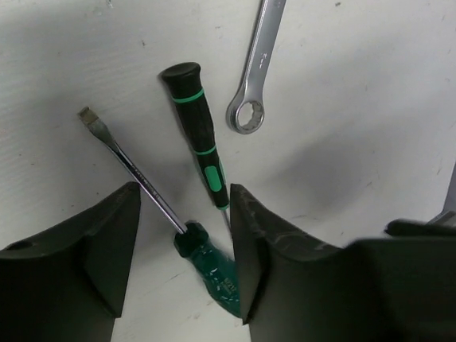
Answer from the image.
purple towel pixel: not found
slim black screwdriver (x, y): (197, 131)
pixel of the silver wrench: (261, 56)
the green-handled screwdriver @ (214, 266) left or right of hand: right
